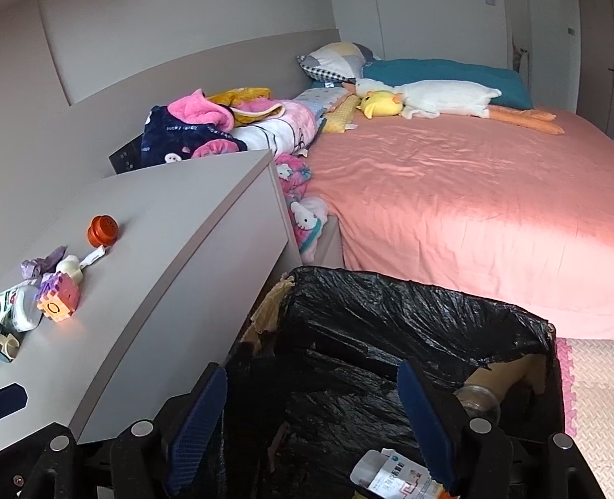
- Can you tell how far the surface at x=409, y=498 is from the camera?
1. 9.9 cm
2. 27.4 cm
3. 13.9 cm
4. 19.5 cm
- 2
- For this photo, is the surface at x=261, y=241 or the bed @ x=487, y=211 closer to the camera?
1. the bed @ x=487, y=211
2. the surface at x=261, y=241
- 2
- the depth at the surface at x=225, y=242?
1. 25.9 cm
2. 38.2 cm
3. 17.6 cm
4. 11.9 cm
- 2
- what depth is the surface at x=142, y=120 at
1. 20.4 cm
2. 10.7 cm
3. 38.8 cm
4. 73.9 cm
- 4
- What's the distance to the surface at x=236, y=130 from the camera position?
1. 79.9 cm
2. 44.2 cm
3. 24.4 cm
4. 13.5 cm
- 1
- How far away from the viewer does the surface at x=247, y=94 sit?
1. 20.5 cm
2. 92.6 cm
3. 43.6 cm
- 2
- Range to the surface at x=239, y=300?
1. 42.4 cm
2. 201.8 cm
3. 71.3 cm
4. 119.9 cm
- 1
